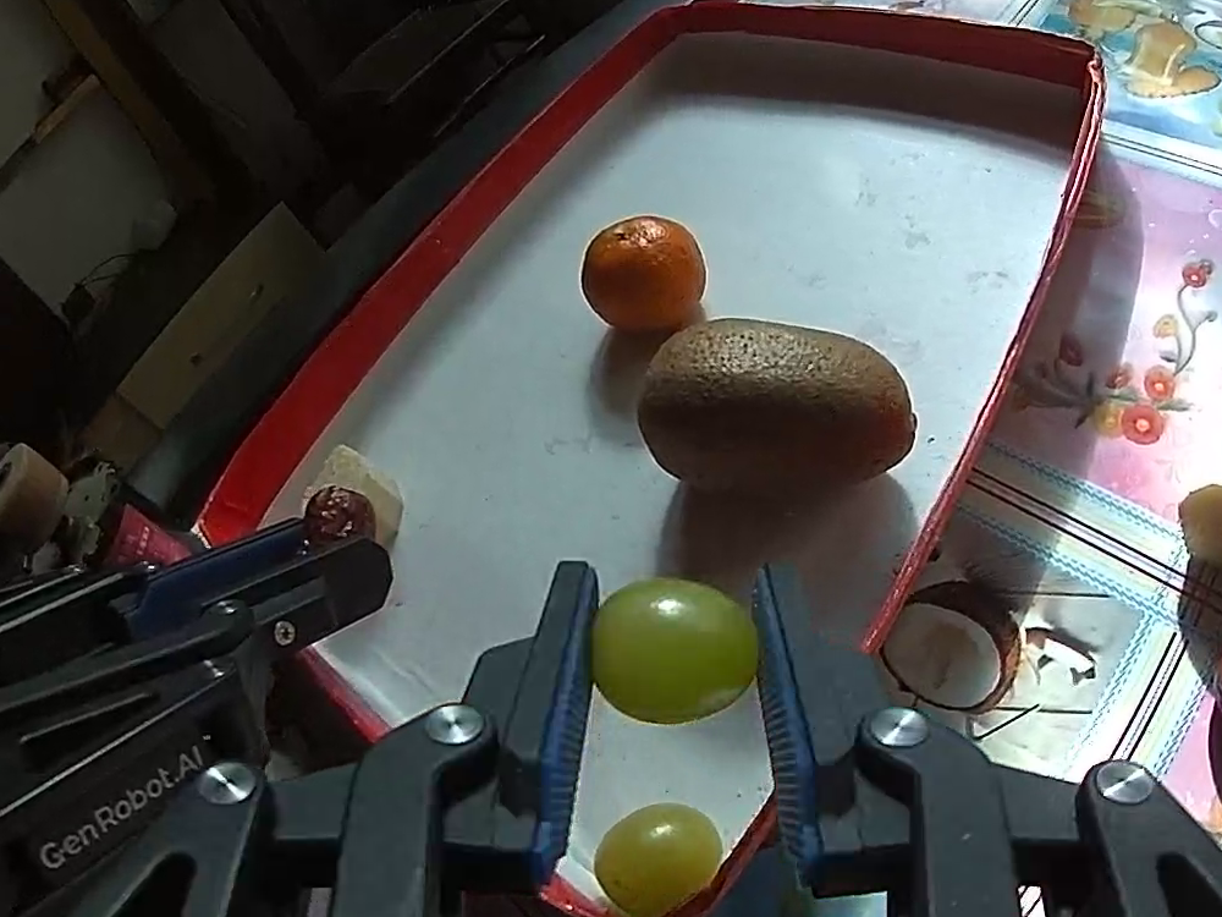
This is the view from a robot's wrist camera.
### What is the depth of the green grape relative to the kiwi, as seen from the camera: farther or closer?
closer

### Which direction on screen, down or up, brings the kiwi to the green grape?
down

### For the tangerine to reach the green grape, which depth direction relative to the camera is needed: farther or closer?
closer

### Does the kiwi come in narrower than 2 cm? Return a boolean.
false

### Does the tangerine span less than 8.5 cm in width? Return a boolean.
true

### can you tell me if the green grape is down or up from the tangerine in the picture?
down

